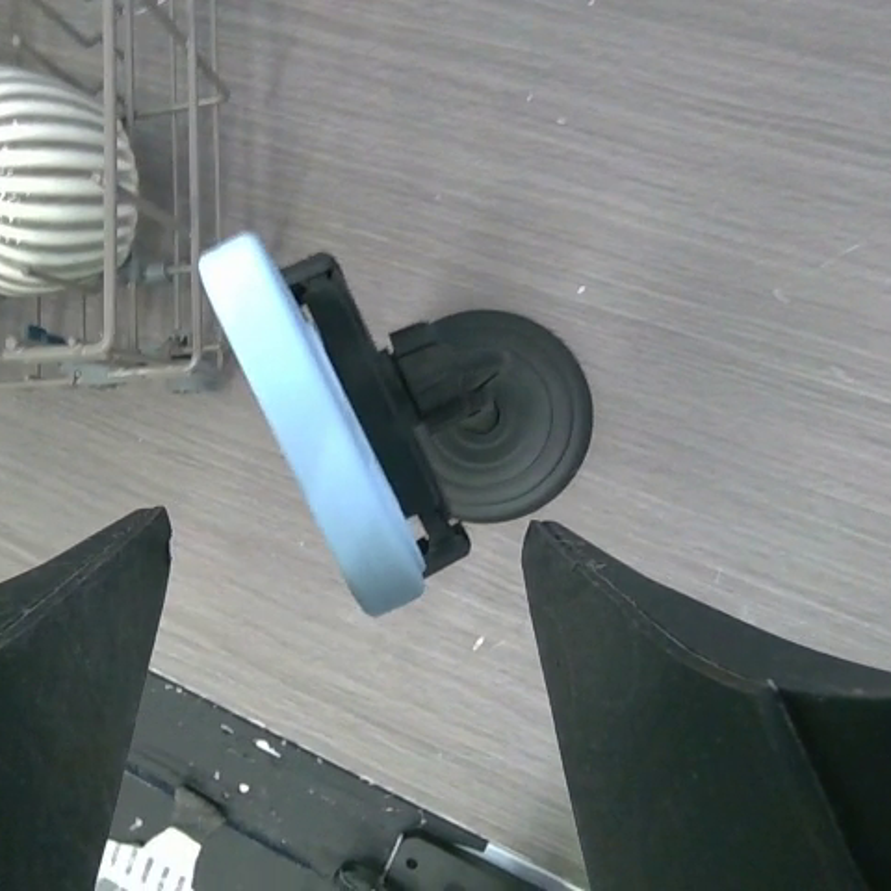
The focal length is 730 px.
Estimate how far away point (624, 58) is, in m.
0.376
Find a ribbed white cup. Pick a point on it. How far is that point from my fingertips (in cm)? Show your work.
Where the fingertips would meet: pixel (343, 532), depth ≈ 14.9 cm
Ribbed white cup: pixel (10, 140), depth ≈ 29.7 cm
Ahead = object depth − fingertip depth = 29.7 − 14.9 = 14.8 cm
Right of the fingertips ≈ -14.0 cm
Down from the fingertips ≈ -14.4 cm
Distance = √(ahead² + right² + down²) = √(14.8² + (-14.0)² + (-14.4)²) = 24.9 cm
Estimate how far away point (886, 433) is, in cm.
34.7
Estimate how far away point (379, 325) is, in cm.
40.3
